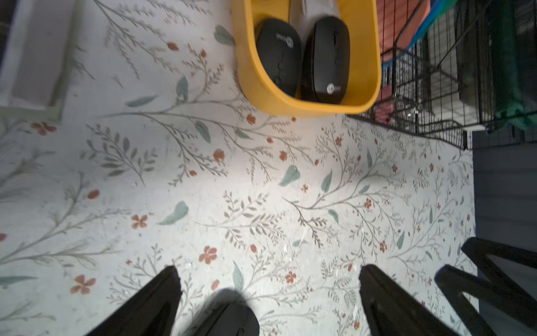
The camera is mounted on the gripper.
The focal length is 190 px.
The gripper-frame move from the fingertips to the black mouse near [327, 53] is 6.4cm to the right, 10.0cm up and 17.1cm forward.
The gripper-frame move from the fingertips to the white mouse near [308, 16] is 4.5cm to the right, 13.3cm up and 19.2cm forward.
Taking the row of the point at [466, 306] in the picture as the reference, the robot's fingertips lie above it.
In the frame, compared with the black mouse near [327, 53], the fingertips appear lower.
